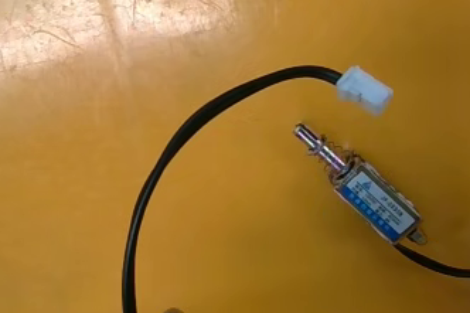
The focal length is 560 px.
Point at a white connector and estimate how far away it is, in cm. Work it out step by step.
Location: (356, 85)
Edges: (357, 101), (373, 77)
Span in the image = √((373 - 357)² + (101 - 77)²) = 29 px
Real span ≈ 1.0 cm
Depth = focal length × real span / span in the image = 560 × 1.0 / 29 = 19.3 cm
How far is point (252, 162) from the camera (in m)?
0.205
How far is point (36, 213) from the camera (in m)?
0.218
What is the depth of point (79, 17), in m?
0.203
